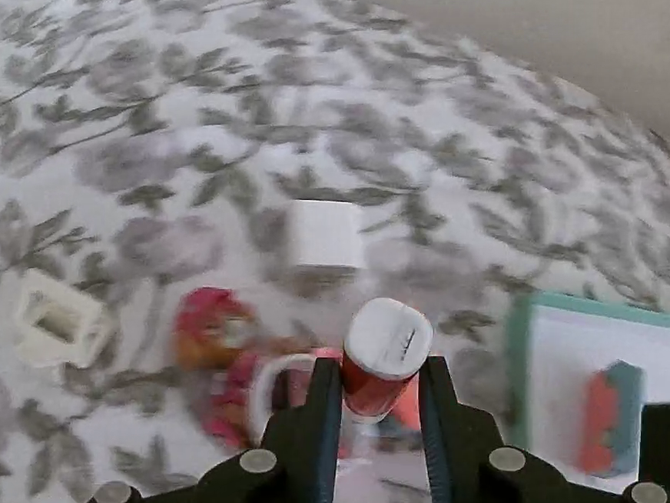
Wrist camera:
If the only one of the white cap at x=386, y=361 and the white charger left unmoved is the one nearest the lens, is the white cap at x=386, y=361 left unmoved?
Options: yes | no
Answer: yes
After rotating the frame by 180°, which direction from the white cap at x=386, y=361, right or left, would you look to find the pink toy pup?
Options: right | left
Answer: right
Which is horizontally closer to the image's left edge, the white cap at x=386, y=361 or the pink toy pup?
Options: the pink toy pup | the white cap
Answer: the pink toy pup
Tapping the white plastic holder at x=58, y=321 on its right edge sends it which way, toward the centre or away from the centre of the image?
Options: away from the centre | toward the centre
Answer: away from the centre
